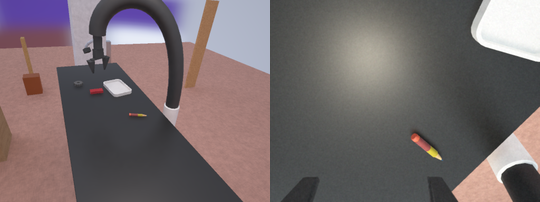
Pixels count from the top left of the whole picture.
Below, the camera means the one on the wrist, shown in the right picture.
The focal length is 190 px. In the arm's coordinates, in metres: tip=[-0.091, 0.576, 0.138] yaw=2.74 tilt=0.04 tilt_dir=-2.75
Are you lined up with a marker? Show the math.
Marker: at (426, 146)
Going straight down, the gripper lands at: (381, 48)
Error right in the picture ≈ 0.083 m
Error up in the picture ≈ -0.195 m
Picture right, in the arm's axes = (cos(yaw), sin(yaw)) = (cos(2.74), sin(2.74)) = (-0.920, 0.391)
Picture up, in the arm's axes = (-sin(yaw), cos(yaw)) = (-0.391, -0.920)
Move = error right × picture right + error up × picture up = 0.083 × (-0.920, 0.391) + (-0.195) × (-0.391, -0.920) = (0.000, 0.212) m
Goal = tip + move = (-0.091, 0.576) + (0.000, 0.212) = (-0.091, 0.788) m
Distance to move = √(0.000² + 0.212²) = 0.212 m
Lined up (within 0.02 m)? 0.212 ≥ 0.02, so no
